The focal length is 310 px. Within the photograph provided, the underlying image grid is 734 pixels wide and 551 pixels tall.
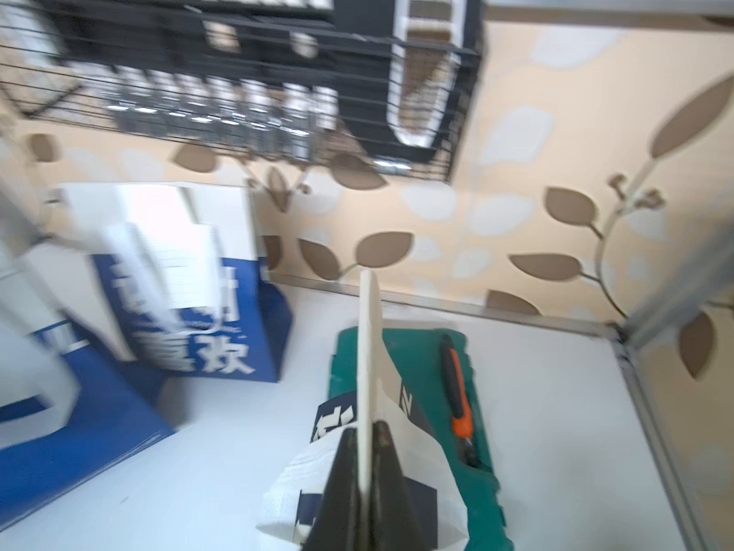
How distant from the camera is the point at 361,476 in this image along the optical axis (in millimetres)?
74

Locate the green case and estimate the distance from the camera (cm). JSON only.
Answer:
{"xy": [416, 352], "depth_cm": 42.8}

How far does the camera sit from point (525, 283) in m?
0.511

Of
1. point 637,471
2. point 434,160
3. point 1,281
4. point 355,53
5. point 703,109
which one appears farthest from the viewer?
point 637,471

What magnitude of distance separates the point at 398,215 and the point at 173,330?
343 millimetres

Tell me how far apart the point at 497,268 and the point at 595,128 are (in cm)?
21.4

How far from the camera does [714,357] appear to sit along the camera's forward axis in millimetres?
400

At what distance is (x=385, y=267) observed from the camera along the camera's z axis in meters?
0.542

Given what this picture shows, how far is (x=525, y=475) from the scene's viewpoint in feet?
1.273

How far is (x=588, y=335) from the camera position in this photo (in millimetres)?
527

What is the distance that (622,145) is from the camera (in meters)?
0.354

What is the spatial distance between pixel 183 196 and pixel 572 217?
483mm

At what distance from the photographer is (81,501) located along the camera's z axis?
36.4cm

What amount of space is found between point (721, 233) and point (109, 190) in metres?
0.711

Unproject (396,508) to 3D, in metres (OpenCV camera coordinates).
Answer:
(0.006, 0.045, 0.065)

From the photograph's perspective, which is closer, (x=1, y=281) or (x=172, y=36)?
(x=172, y=36)

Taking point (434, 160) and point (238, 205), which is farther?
point (238, 205)

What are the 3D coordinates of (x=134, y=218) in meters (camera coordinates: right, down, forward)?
(-0.260, -0.060, 0.335)

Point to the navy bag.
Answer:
[327,423]
